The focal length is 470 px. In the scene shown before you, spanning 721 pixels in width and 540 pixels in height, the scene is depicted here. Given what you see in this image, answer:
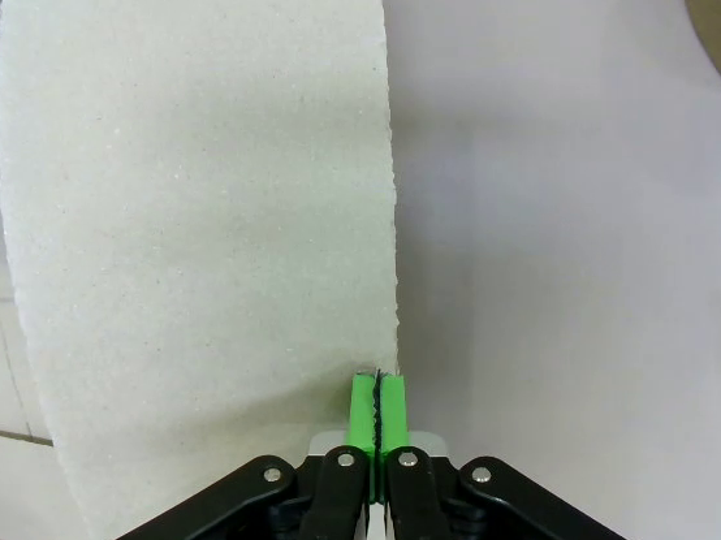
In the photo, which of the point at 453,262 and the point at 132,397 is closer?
the point at 132,397

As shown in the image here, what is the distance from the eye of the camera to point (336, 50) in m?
0.131

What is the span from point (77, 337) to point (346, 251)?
0.083 m

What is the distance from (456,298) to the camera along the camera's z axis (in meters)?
0.209

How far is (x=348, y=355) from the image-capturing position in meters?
0.148

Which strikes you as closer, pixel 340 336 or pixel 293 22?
pixel 293 22

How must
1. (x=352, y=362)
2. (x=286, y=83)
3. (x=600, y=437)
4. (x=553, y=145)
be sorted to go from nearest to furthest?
(x=286, y=83) → (x=352, y=362) → (x=553, y=145) → (x=600, y=437)

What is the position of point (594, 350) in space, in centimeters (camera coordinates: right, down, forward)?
(11.5, 3.9, 21.1)

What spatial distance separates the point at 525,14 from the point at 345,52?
0.105 meters

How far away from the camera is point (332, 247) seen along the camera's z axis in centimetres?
14.1

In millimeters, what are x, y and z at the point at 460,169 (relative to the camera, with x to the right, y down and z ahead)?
(43, -43, 197)

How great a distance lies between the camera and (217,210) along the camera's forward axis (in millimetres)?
125

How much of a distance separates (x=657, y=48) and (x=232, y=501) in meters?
0.250

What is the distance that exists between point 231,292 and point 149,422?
0.047 meters

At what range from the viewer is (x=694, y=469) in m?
0.224

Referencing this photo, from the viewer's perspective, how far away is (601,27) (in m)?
0.181

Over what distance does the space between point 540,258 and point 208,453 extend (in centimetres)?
15.9

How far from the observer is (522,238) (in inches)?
7.96

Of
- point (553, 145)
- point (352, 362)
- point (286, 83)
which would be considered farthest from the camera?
point (553, 145)

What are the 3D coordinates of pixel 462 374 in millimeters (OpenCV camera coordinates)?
(48, 49, 216)

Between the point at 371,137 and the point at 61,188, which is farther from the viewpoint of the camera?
the point at 371,137

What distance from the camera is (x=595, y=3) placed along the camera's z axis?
178 mm
